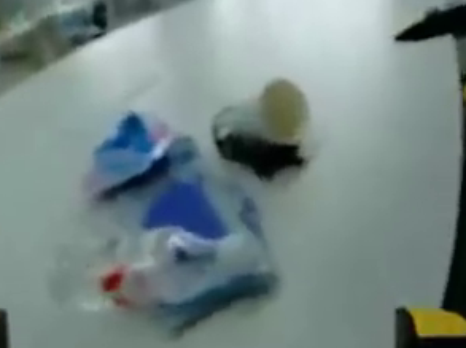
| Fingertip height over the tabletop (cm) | 12.8 |
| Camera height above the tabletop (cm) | 24.1 |
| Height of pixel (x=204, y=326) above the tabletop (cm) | 0.0 |
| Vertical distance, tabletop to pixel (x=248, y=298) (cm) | 0.0 |
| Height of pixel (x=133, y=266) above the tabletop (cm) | 5.1 |
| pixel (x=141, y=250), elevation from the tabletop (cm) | 5.4 |
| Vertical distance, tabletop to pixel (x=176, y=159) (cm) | 1.9 |
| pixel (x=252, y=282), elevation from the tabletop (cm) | 1.6 |
